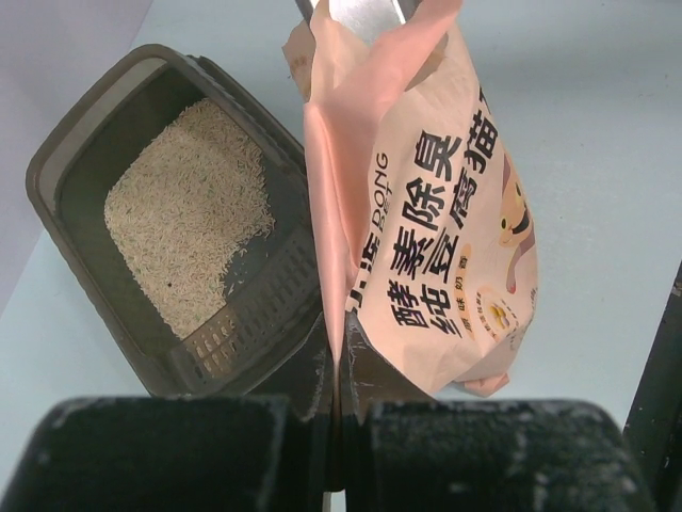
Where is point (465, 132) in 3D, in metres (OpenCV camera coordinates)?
(0.059, -0.062, 0.203)

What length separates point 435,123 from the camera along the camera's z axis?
0.626ft

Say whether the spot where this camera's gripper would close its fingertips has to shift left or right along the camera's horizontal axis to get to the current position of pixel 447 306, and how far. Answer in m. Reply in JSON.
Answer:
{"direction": "right", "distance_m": 0.054}

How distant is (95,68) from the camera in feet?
1.839

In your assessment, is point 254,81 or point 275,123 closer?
point 275,123

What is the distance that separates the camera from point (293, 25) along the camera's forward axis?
505 millimetres

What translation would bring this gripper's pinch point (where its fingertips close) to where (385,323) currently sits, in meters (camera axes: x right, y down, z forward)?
(0.019, 0.009, 0.023)

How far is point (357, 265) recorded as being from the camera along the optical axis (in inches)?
5.24

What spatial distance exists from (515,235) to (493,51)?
0.859 ft

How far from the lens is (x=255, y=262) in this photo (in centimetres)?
45.3

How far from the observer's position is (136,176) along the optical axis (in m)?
0.528

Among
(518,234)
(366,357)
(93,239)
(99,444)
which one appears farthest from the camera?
(93,239)

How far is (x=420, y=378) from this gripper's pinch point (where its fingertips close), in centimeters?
5.8

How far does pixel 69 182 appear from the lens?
0.469 meters

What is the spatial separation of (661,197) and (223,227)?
1.401 feet

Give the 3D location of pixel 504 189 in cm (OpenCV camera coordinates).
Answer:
(9.1, -4.0, 23.7)

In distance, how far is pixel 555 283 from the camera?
1.194ft

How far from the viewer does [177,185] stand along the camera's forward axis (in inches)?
19.87

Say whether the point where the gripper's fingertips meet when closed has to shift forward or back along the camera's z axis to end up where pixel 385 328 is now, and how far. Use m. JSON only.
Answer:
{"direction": "forward", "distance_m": 0.021}

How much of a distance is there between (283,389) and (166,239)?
18.24 inches

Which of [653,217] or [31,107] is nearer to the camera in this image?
[653,217]

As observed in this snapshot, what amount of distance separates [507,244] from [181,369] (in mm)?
294

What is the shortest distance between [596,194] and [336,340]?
1.159ft

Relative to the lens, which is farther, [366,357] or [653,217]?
[653,217]

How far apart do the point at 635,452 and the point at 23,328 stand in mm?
693

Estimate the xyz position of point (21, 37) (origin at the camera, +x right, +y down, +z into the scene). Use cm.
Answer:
(-37.3, -25.6, 47.8)

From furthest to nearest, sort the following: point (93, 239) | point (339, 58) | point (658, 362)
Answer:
point (93, 239) → point (658, 362) → point (339, 58)
